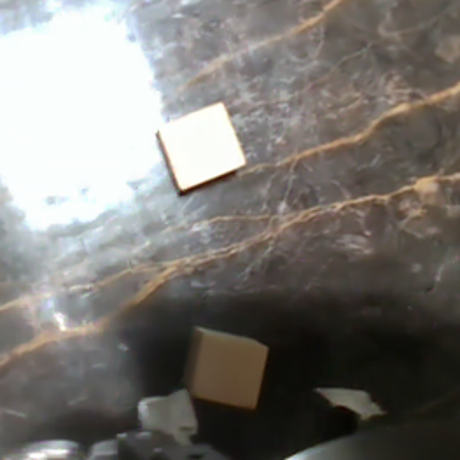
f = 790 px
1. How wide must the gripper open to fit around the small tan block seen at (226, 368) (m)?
roughly 0.022 metres
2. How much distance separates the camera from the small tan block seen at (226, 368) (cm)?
roughly 22.9 centimetres
